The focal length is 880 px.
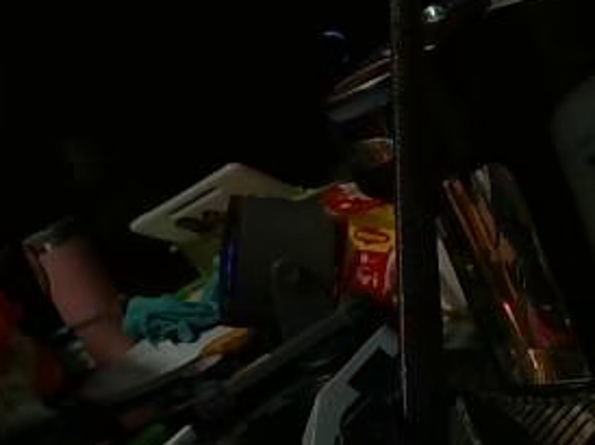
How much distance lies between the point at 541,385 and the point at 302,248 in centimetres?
38.6

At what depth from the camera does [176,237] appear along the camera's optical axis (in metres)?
1.08

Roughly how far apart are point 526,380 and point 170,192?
702mm

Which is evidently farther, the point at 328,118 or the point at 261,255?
the point at 261,255

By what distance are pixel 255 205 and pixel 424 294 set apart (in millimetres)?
733

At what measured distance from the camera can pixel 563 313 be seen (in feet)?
1.50

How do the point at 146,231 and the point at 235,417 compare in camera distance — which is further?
the point at 146,231

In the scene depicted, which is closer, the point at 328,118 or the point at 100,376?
the point at 328,118

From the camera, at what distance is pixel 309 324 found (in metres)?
0.83

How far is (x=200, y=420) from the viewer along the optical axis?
2.484 ft

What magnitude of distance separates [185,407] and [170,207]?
27.7 centimetres

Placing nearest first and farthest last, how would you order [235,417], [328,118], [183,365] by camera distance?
1. [328,118]
2. [235,417]
3. [183,365]

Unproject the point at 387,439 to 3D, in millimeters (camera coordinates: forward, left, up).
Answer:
(90, -9, -23)

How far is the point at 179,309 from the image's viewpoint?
1.02m

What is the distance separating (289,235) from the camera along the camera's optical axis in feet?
2.77

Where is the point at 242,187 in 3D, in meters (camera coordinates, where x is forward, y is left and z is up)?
(0.992, 0.060, 0.036)

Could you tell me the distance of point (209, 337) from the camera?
1011mm

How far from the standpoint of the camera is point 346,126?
0.44 metres

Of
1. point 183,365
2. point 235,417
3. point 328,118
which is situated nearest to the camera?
point 328,118

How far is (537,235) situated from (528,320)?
0.06 metres

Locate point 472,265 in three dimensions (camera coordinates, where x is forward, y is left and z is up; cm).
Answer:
(49.9, -10.1, -2.6)

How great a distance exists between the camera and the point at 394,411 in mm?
97

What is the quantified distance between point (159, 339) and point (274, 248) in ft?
0.86
